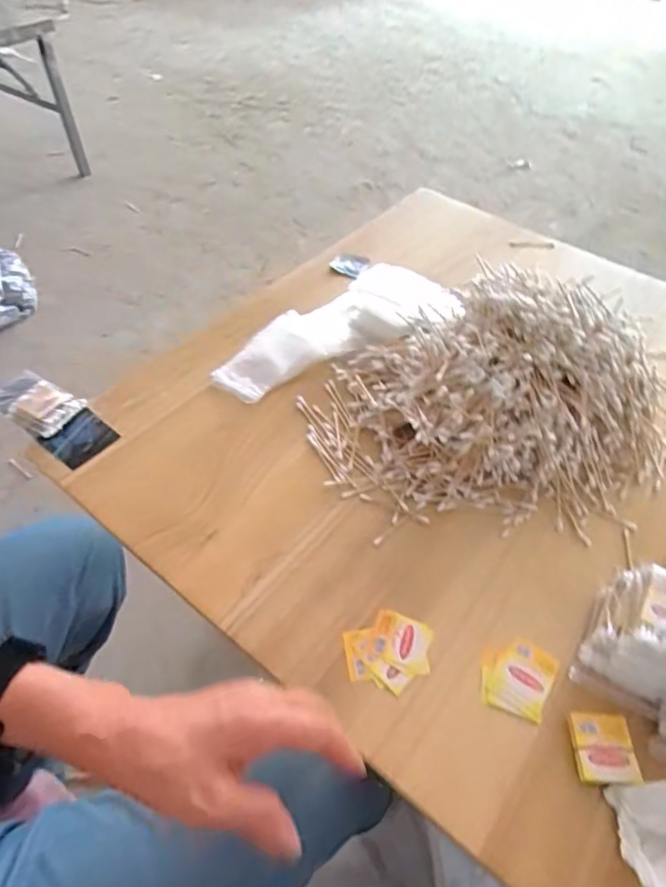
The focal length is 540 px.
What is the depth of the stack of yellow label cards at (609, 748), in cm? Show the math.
Opposite edges: (569, 714), (641, 781)
True span ≈ 7.2 cm
Apparent span = √((641 - 569)² + (781 - 714)²) = 98 px
Distance from the camera = focal length · true span / apparent span = 540 · 7.2 / 98 = 39.7 cm
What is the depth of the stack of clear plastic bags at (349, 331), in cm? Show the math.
Opposite edges: (213, 382), (437, 283)
True span ≈ 31.1 cm
Apparent span = √((437 - 213)² + (382 - 283)²) = 245 px
Distance from the camera = focal length · true span / apparent span = 540 · 31.1 / 245 = 68.5 cm
